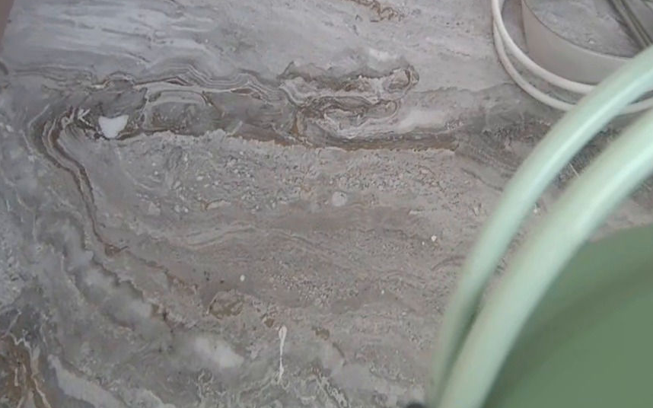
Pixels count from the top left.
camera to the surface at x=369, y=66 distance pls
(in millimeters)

392

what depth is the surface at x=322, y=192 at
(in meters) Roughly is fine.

0.37

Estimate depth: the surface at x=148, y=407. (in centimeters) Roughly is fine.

35

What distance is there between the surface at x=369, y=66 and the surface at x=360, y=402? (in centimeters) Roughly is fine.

22

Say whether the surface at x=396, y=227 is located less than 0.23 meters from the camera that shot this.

No

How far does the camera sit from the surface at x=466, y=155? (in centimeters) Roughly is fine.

35

